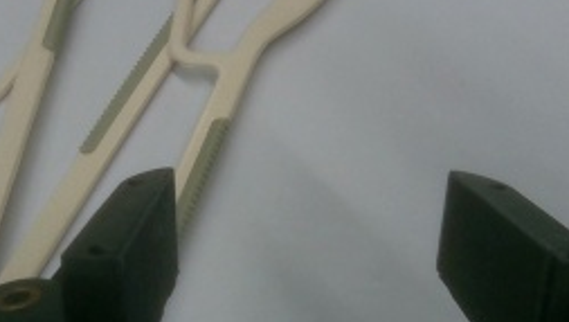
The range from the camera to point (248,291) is 6.5 inches.
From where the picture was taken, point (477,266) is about 3.5 inches away.
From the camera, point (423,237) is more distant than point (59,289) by 4.2 inches.
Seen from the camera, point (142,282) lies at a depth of 3.0 inches.
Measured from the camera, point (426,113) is 7.6 inches away.
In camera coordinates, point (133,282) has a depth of 2.8 inches.
